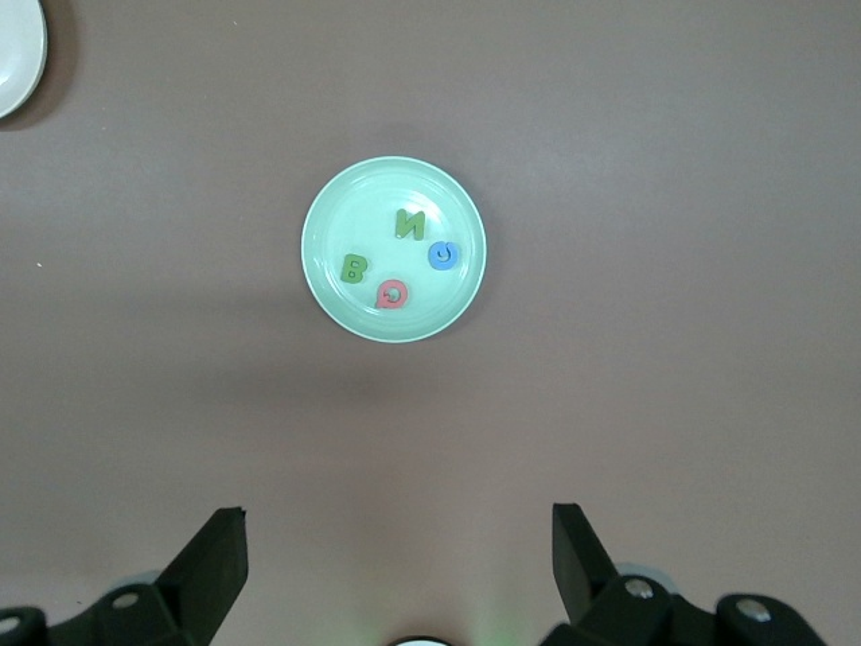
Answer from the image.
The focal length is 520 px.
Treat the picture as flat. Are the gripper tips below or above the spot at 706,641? above
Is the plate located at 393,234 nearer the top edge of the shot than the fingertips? yes
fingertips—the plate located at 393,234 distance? 443 millimetres
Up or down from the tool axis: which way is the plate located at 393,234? up
